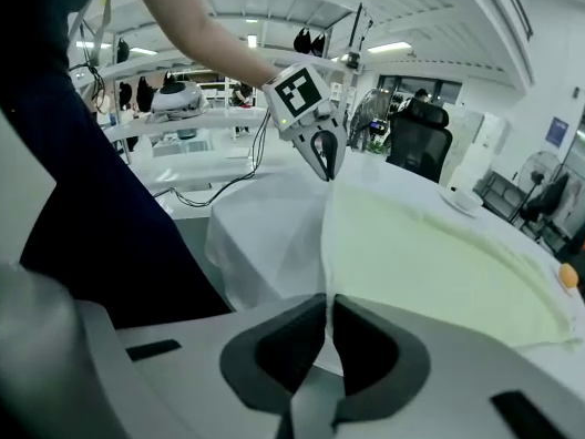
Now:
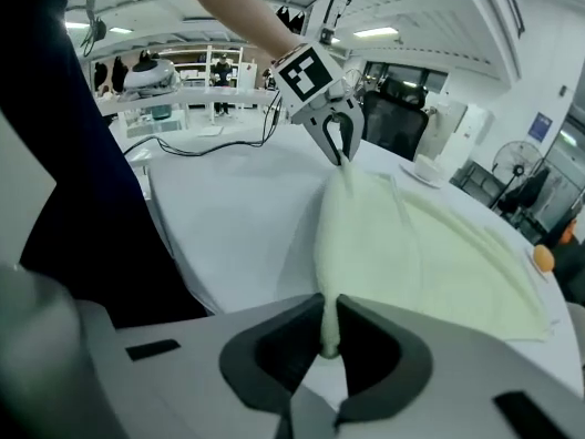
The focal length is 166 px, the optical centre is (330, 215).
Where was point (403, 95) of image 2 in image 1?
[427, 115]
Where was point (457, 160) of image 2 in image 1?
[477, 170]
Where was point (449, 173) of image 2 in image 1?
[470, 184]
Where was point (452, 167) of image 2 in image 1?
[473, 178]
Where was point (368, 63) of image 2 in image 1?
[381, 77]
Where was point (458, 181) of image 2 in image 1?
[479, 191]
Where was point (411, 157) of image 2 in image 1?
[436, 175]
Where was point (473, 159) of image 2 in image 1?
[493, 168]
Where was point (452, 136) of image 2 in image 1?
[471, 147]
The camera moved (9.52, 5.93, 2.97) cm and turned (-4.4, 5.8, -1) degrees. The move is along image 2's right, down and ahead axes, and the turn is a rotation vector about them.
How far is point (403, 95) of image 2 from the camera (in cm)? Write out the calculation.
Same point in image 1: (427, 115)
Lens distortion: too large to triangulate
Estimated depth ≈ 96.7 cm
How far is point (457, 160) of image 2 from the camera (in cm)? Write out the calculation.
Same point in image 1: (477, 170)
Lens distortion: too large to triangulate
Estimated depth ≈ 242.1 cm
